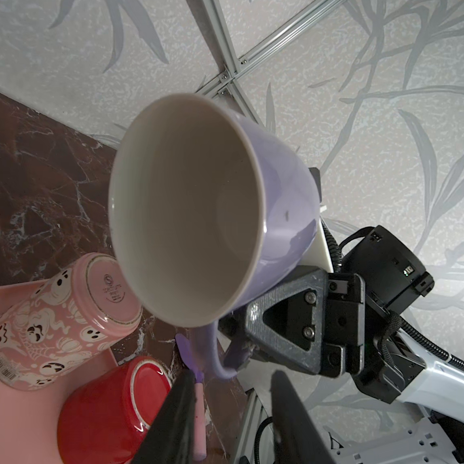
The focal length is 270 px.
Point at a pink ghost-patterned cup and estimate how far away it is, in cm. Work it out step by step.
Position in the image: (80, 313)
Edges: (37, 289), (84, 361)
Size in the image = √((84 − 37)² + (361 − 289)²) = 86 px
True size ≈ 7.6 cm
Depth = focal length × true size ÷ size in the image = 270 × 7.6 ÷ 86 = 23.9 cm
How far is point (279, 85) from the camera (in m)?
0.762
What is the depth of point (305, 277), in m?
0.183
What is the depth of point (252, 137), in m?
0.093
